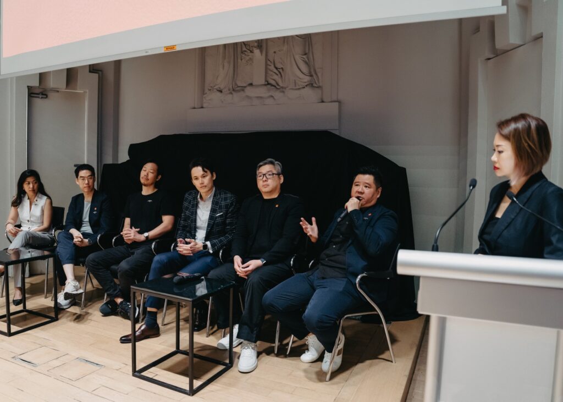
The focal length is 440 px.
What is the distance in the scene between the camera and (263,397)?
2.28 meters

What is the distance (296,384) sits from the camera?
244 cm

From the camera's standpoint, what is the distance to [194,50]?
4527 mm

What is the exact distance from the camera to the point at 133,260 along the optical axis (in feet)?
10.9

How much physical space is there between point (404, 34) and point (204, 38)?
196 cm

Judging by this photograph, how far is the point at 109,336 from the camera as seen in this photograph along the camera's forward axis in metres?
3.07

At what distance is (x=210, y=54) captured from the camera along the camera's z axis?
4.43 meters

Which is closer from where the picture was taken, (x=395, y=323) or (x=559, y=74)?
(x=559, y=74)

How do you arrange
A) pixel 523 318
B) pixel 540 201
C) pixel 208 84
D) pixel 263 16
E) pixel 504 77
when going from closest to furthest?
pixel 523 318 < pixel 540 201 < pixel 263 16 < pixel 504 77 < pixel 208 84

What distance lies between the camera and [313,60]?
396 cm

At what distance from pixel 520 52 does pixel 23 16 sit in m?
3.34

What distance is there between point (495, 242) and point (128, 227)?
2985mm

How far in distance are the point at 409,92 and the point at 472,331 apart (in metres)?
2.95

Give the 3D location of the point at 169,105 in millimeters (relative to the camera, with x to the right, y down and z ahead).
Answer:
(-1212, -1025, 4762)

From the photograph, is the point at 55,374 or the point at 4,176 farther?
the point at 4,176

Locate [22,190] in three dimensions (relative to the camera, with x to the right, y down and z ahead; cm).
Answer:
(-244, -10, 416)

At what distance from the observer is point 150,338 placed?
305 centimetres

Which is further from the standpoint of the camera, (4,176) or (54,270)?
(4,176)

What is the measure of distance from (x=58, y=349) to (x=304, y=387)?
1.63 meters

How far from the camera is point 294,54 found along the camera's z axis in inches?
157

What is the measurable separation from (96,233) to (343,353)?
2.40 metres

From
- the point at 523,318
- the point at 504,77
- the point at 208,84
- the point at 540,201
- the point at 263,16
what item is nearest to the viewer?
the point at 523,318

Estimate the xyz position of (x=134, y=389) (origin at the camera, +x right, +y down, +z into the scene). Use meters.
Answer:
(-0.79, 1.01, 2.36)
